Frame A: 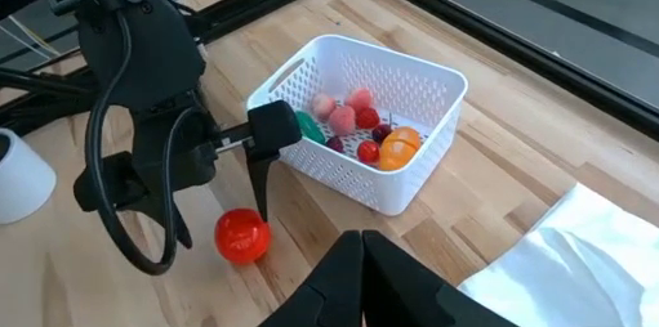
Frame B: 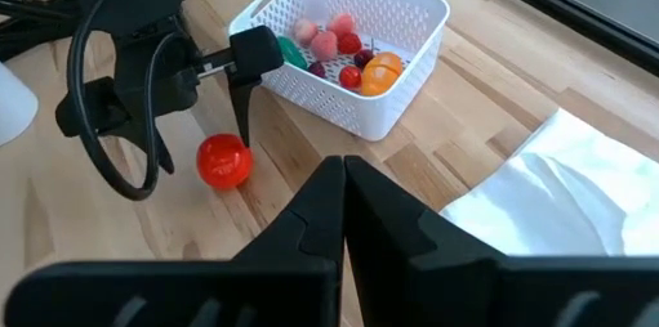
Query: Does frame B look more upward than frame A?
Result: no
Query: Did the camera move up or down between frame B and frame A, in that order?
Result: up
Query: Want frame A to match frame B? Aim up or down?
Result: down
